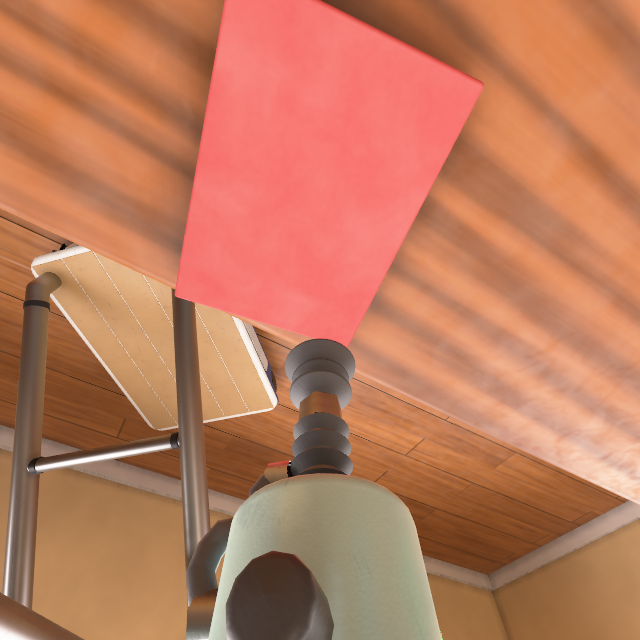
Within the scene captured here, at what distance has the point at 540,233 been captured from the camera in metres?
0.302

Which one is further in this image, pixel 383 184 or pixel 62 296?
pixel 62 296

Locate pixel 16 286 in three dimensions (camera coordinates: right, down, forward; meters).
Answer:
(-1.011, -0.112, 1.163)

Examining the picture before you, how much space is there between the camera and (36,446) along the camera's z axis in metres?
0.825

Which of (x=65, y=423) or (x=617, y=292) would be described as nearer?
(x=617, y=292)

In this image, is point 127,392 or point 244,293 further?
point 127,392

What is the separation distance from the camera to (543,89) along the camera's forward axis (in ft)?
0.807

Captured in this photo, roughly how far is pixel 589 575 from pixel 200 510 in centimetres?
231.1

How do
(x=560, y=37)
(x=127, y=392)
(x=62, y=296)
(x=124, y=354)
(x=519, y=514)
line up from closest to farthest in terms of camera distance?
(x=560, y=37) < (x=62, y=296) < (x=124, y=354) < (x=127, y=392) < (x=519, y=514)

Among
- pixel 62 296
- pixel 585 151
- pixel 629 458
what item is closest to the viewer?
pixel 585 151

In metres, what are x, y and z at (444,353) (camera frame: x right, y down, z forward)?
(0.133, 0.036, 0.373)

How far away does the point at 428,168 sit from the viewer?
241 mm

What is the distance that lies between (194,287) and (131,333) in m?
0.945

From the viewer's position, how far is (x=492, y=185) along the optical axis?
0.921ft

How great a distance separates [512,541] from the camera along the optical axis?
2.108 meters

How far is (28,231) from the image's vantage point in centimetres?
106.2

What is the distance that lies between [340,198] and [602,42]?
199mm

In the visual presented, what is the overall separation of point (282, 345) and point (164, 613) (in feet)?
3.809

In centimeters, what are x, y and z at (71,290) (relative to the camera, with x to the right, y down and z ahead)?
(-72.1, -8.6, 101.4)

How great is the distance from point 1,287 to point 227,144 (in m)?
1.368

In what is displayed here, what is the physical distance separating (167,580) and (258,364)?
1066 millimetres

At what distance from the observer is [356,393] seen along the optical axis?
4.712 ft

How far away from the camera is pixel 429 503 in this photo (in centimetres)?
188.0
